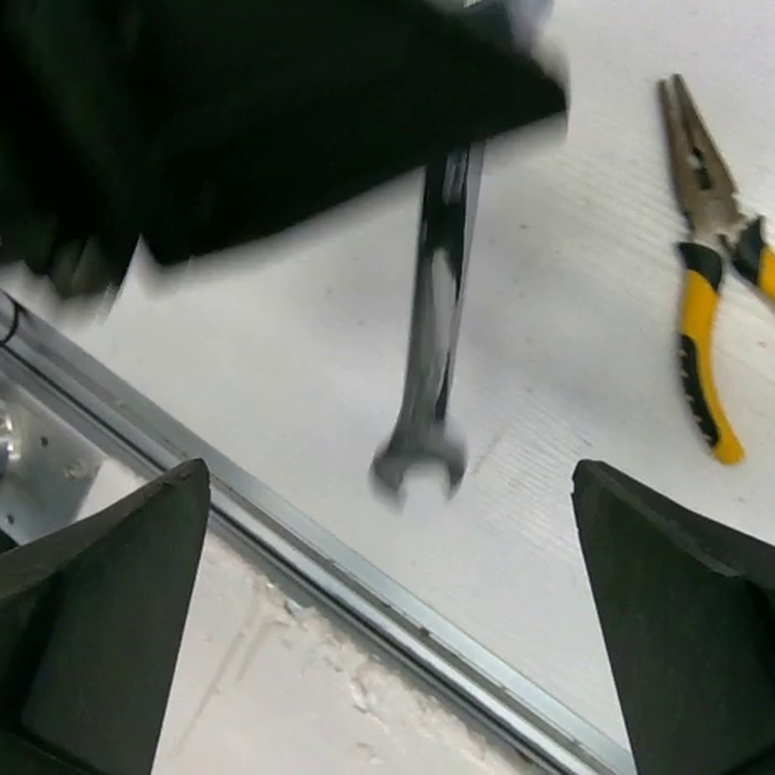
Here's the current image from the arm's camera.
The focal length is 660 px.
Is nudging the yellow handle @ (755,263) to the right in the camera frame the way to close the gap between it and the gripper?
no

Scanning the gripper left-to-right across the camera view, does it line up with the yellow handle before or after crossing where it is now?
after

